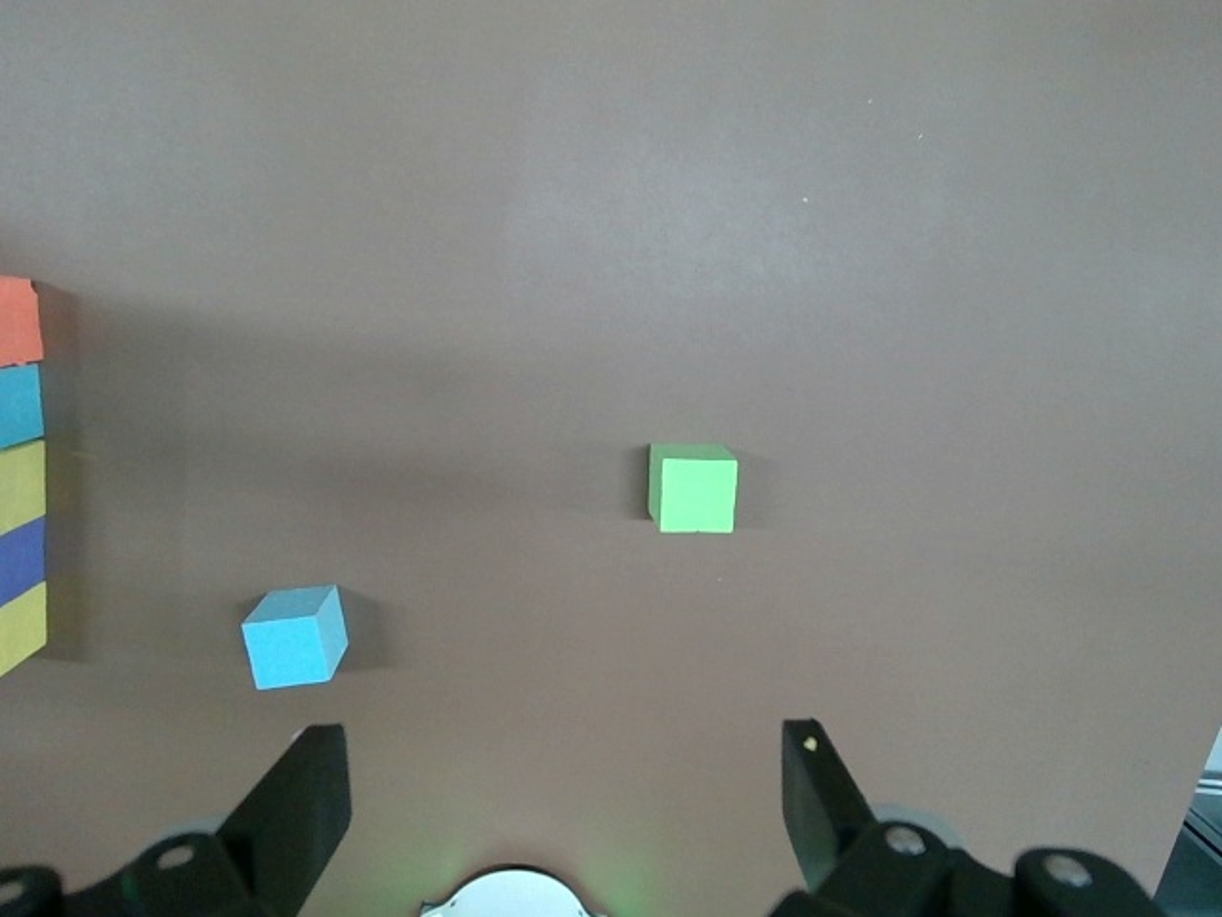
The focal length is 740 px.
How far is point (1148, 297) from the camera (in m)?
0.620
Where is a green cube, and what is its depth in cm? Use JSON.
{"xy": [694, 476], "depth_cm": 57.2}
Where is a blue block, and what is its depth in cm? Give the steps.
Position in the image: (294, 635)
Opposite edges: (246, 642), (344, 631)
Apparent span = √((344 − 246)² + (642 − 631)²) = 99 px
Real span ≈ 7.6 cm
Distance from the camera = focal length × real span / apparent span = 740 × 7.6 / 99 = 56.8 cm
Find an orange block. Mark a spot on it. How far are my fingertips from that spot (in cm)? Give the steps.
Where the fingertips would meet: at (567, 730), depth ≈ 16.4 cm
Orange block: at (20, 300), depth ≈ 54.5 cm
Ahead = object depth − fingertip depth = 54.5 − 16.4 = 38.1 cm
Right of the fingertips ≈ -43.3 cm
Down from the fingertips ≈ -17.9 cm
Straight-line distance = √(ahead² + right² + down²) = √(38.1² + (-43.3)² + (-17.9)²) = 60.4 cm
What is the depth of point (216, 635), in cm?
63.9
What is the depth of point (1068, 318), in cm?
61.9
